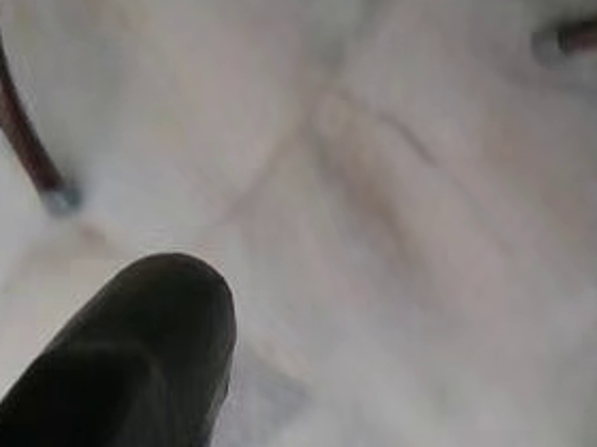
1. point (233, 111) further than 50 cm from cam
Yes
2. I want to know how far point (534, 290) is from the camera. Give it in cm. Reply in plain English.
That's 61.5 cm.
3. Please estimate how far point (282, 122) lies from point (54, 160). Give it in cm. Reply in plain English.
About 18.3 cm apart.
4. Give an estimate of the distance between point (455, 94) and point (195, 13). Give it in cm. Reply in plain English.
Best guess: 21.1 cm.
